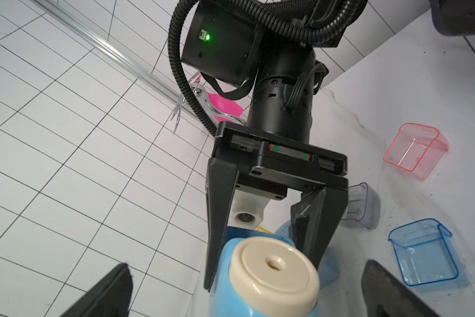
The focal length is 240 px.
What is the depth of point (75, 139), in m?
0.651
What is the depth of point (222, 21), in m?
0.176
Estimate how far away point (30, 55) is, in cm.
66.7
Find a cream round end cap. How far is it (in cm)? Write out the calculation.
Pixel: (273, 275)
Edges: (257, 311), (290, 245)
Span in the image = √((290 - 257)² + (311 - 245)²) = 74 px
Actual span ≈ 3.6 cm
Distance from the camera = focal length · actual span / span in the image = 240 · 3.6 / 74 = 11.7 cm
